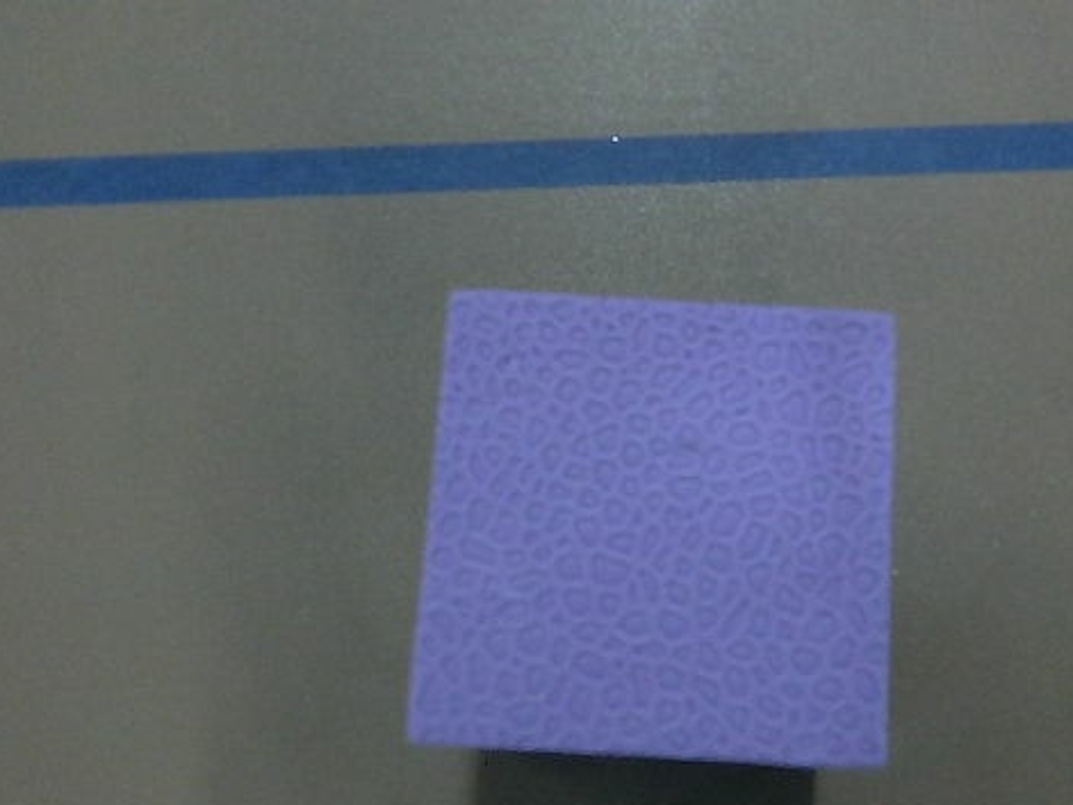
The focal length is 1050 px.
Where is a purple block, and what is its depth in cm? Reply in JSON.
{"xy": [657, 564], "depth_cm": 13.6}
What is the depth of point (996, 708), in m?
0.19
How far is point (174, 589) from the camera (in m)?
0.20
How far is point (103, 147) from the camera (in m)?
0.21
